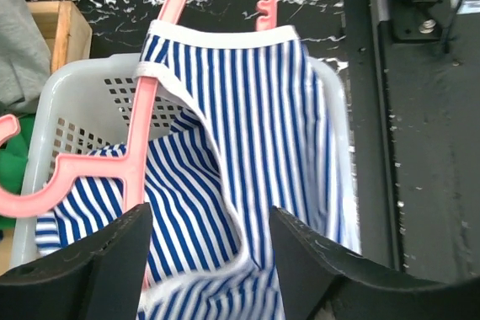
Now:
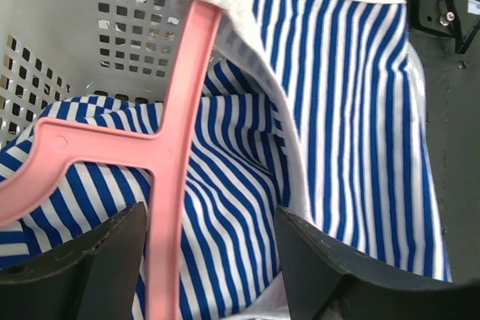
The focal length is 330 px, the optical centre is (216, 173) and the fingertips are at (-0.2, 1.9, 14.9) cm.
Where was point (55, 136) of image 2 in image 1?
[67, 163]
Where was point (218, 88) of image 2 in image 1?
[188, 125]
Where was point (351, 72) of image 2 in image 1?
[266, 95]
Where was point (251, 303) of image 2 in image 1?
[208, 269]
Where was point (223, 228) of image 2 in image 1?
[181, 216]
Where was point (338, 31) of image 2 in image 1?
[249, 70]
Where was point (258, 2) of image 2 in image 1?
[179, 68]
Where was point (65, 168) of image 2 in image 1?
[71, 180]
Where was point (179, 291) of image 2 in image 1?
[149, 257]
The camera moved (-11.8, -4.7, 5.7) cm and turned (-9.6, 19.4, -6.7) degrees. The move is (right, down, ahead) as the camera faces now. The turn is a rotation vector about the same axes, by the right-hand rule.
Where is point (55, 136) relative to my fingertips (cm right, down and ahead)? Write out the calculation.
Match in image 1: (67, 163)
Lens distortion: small
Without the rotation = (67, 163) rotated by (9.6, -19.4, 6.7) degrees = (-100, 66)
Parallax in x = -100 − 55 = -155 px
Pixels from centre = -100 − 216 = -316 px
Depth = (focal length × move right − pixels from centre × move ahead) ÷ parallax = (330 × (-11.8) − (-316) × 5.7) ÷ (-155) = (-3894 − (-1801.2)) ÷ (-155) = -2092.8 ÷ (-155) = 13.5 cm
Right of the camera = (x − centre x) × depth ÷ focal length = (55 − 216) × 13.5 ÷ 330 = -6.6 cm
Down from the camera = (y − centre y) × depth ÷ focal length = (136 − 173) × 13.5 ÷ 330 = -1.5 cm
Offset = (right, down, depth) − fingertips = (-6.6, -1.5, 13.5) − (-0.2, 1.9, 14.9) = (-6.4, -3.4, -1.4) cm
Is that point where the fingertips would close? no
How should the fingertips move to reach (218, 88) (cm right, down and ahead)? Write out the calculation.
Match in image 1: (188, 125)
Lens distortion: small
Without the rotation = (188, 125) rotated by (9.6, -19.4, 6.7) degrees = (74, 48)
Parallax in x = 74 − 218 = -144 px
Pixels from centre = 74 − 216 = -142 px
Depth = (focal length × move right − pixels from centre × move ahead) ÷ parallax = (330 × (-11.8) − (-142) × 5.7) ÷ (-144) = (-3894 − (-809.4)) ÷ (-144) = -3084.6 ÷ (-144) = 21.4 cm
Right of the camera = (x − centre x) × depth ÷ focal length = (218 − 216) × 21.4 ÷ 330 = 0.1 cm
Down from the camera = (y − centre y) × depth ÷ focal length = (88 − 173) × 21.4 ÷ 330 = -5.5 cm
Offset = (right, down, depth) − fingertips = (0.1, -5.5, 21.4) − (-0.2, 1.9, 14.9) = (0.3, -7.4, 6.5) cm
Is that point where the fingertips would close? no
